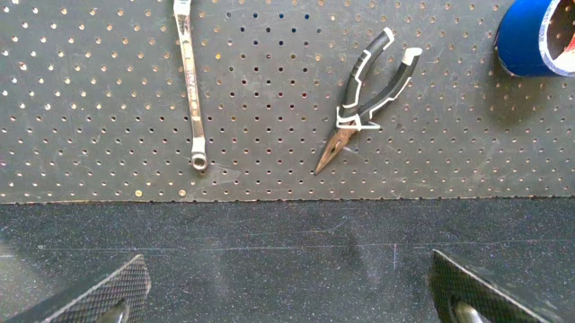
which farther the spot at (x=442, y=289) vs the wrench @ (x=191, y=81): the wrench @ (x=191, y=81)
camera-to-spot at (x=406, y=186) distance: 14.3 inches
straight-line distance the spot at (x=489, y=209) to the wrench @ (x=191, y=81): 15.0 inches
